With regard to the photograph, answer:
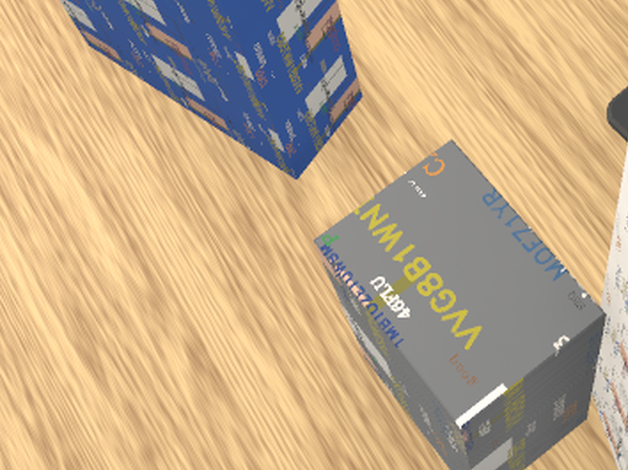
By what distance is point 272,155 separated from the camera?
0.662 meters

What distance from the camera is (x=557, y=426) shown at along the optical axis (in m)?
0.566

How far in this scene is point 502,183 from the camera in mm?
655

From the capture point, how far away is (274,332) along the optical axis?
645 mm

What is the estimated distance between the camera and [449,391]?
0.446 metres
